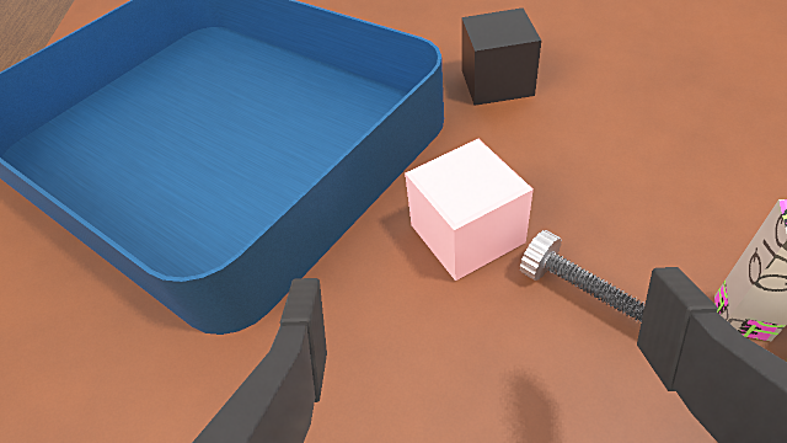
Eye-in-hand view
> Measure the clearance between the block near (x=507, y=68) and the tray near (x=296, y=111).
2 cm.
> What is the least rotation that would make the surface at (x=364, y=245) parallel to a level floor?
0°.
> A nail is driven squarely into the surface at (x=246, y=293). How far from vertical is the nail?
90°.
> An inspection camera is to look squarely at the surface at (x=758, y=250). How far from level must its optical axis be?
0°.
